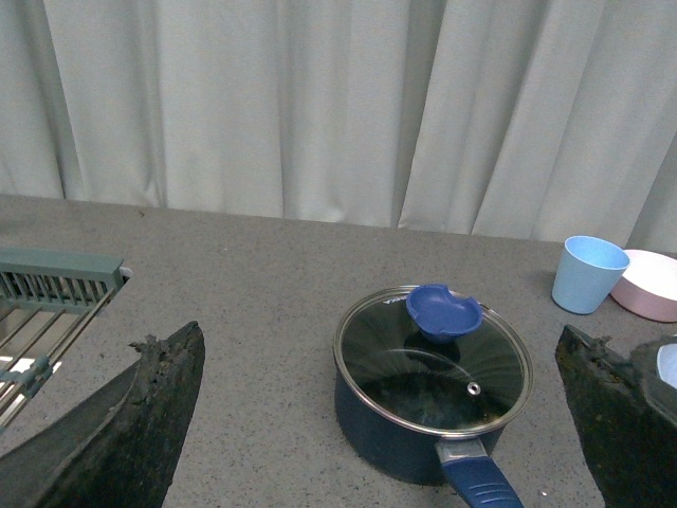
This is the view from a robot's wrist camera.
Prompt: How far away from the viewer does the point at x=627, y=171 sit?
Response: 0.637 meters

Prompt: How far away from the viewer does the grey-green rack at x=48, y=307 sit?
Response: 0.607 meters

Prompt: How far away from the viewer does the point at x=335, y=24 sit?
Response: 0.558 meters

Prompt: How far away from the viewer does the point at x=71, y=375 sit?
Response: 0.432 meters

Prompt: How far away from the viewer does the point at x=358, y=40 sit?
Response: 0.559 meters

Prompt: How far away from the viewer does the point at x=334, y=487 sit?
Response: 0.345 meters

